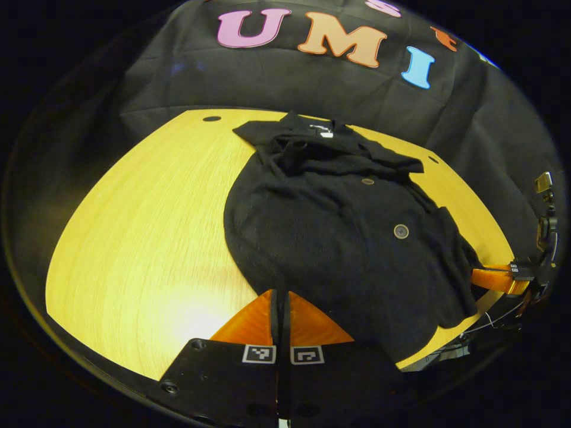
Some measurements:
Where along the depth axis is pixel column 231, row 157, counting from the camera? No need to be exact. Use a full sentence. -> Seen from the camera, pixel column 231, row 157 lies at a depth of 29 cm.
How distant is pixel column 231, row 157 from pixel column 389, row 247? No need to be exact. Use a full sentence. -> The actual distance between pixel column 389, row 247 and pixel column 231, row 157 is close to 28 cm.
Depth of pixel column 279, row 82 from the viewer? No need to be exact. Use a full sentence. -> Pixel column 279, row 82 appears at a camera distance of 58 cm.
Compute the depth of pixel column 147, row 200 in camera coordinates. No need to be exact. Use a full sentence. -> The z-distance from the camera to pixel column 147, row 200 is 20 cm.
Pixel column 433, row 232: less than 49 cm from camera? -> yes
